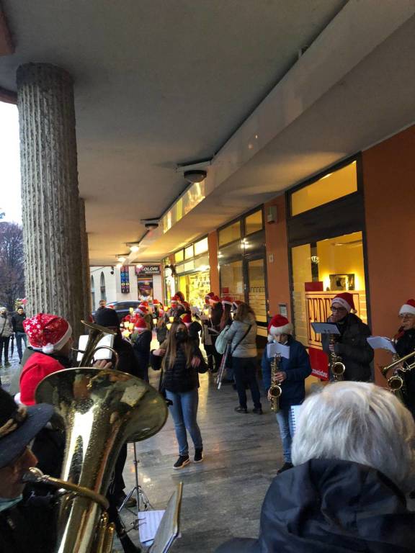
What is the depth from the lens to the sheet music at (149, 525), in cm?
296.3
